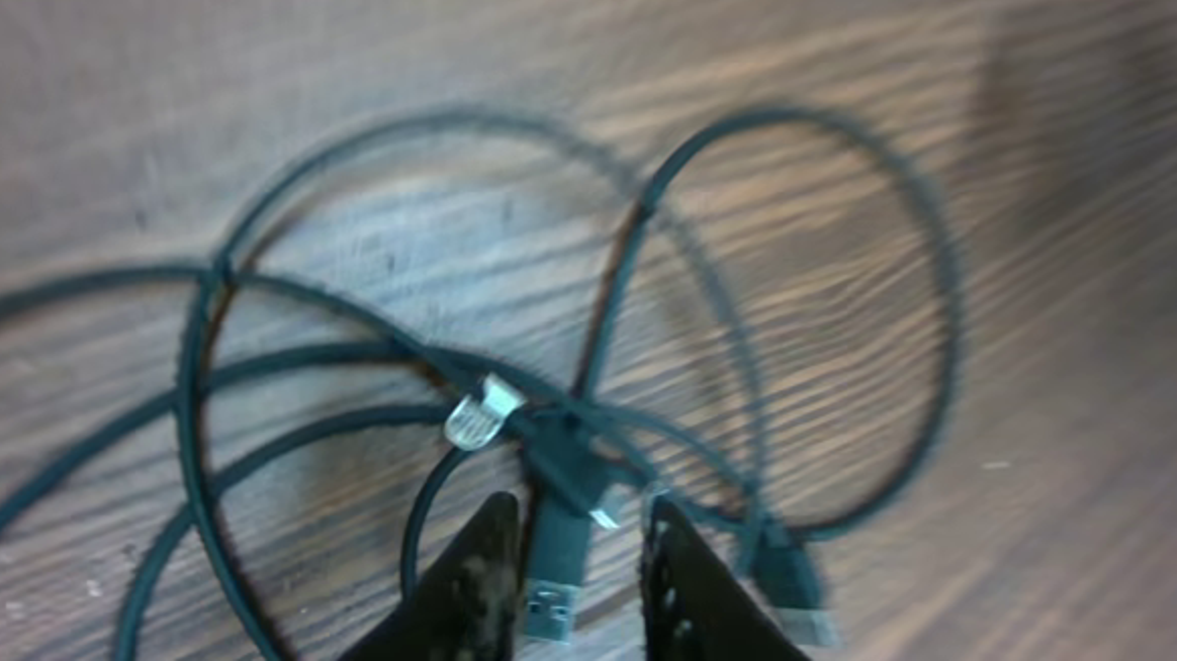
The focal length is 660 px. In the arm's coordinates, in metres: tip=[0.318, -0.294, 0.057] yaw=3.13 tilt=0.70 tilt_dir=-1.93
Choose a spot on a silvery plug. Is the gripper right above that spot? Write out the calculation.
Silvery plug: at (480, 419)
Spot straight below the gripper: (511, 491)
Offset right in the picture ≈ -0.010 m
Offset up in the picture ≈ 0.017 m
Picture right, in the arm's axes = (cos(yaw), sin(yaw)) = (cos(3.13), sin(3.13)) = (-1.000, 0.012)
Picture up, in the arm's axes = (-sin(yaw), cos(yaw)) = (-0.012, -1.000)
Move = offset right × picture right + offset up × picture up = -0.010 × (-1.000, 0.012) + 0.017 × (-0.012, -1.000) = (0.010, -0.017) m
Goal = tip + move = (0.318, -0.294) + (0.010, -0.017) = (0.328, -0.311) m
Distance to move = √(0.010² + (-0.017)²) = 0.01972 m
Lined up (within 0.02 m)? 0.01972 < 0.02, so yes
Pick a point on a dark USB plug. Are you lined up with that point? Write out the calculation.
Dark USB plug: at (547, 585)
Spot straight below the gripper: (511, 491)
Offset right in the picture ≈ 0.006 m
Offset up in the picture ≈ -0.019 m
Picture right, in the arm's axes = (cos(yaw), sin(yaw)) = (cos(3.13), sin(3.13)) = (-1.000, 0.012)
Picture up, in the arm's axes = (-sin(yaw), cos(yaw)) = (-0.012, -1.000)
Move = offset right × picture right + offset up × picture up = 0.006 × (-1.000, 0.012) + (-0.019) × (-0.012, -1.000) = (-0.006, 0.019) m
Goal = tip + move = (0.318, -0.294) + (-0.006, 0.019) = (0.312, -0.275) m
Distance to move = √((-0.006)² + 0.019²) = 0.01992 m
Lined up (within 0.02 m)? 0.01992 < 0.02, so yes
